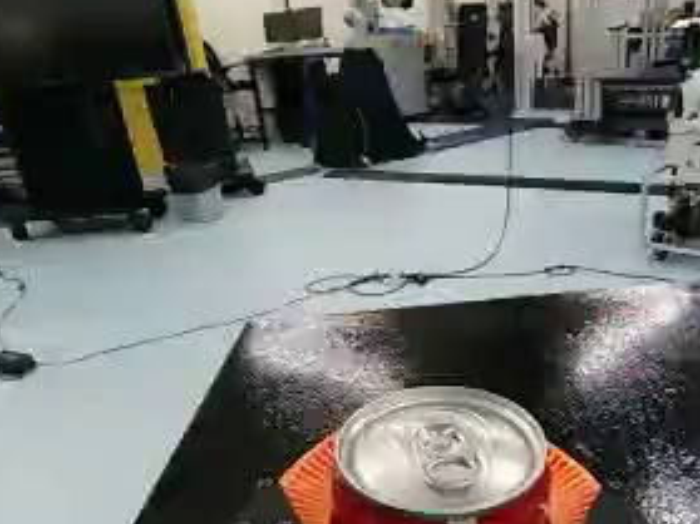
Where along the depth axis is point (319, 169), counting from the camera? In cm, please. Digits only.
592.2
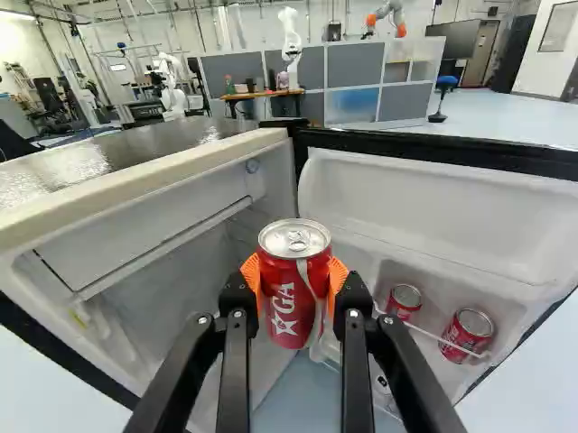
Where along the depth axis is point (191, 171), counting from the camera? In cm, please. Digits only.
29.4
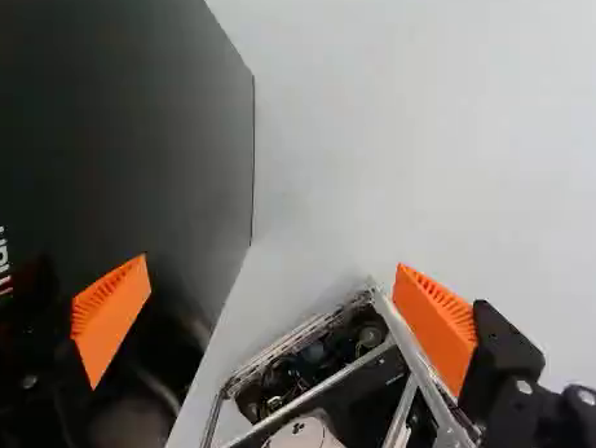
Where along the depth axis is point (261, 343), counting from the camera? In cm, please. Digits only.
98.9
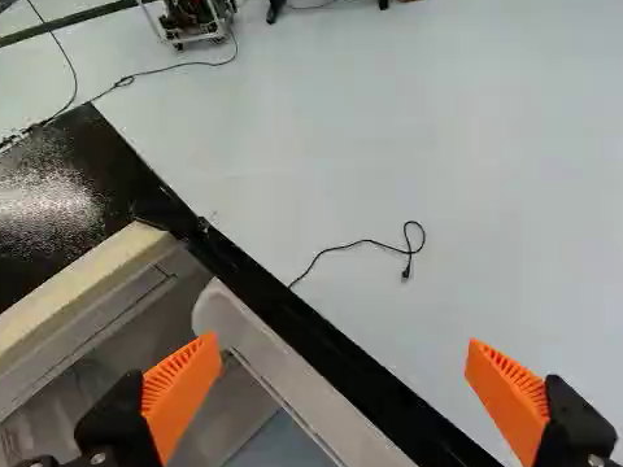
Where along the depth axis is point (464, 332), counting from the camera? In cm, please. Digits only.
98.3
